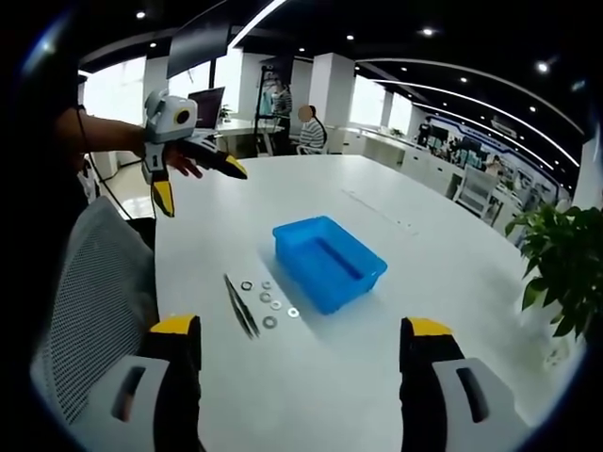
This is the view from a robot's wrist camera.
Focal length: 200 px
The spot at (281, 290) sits 30 centimetres from the camera.
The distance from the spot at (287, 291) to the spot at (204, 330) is 14 centimetres.
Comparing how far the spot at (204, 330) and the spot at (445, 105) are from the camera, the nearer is the spot at (204, 330).
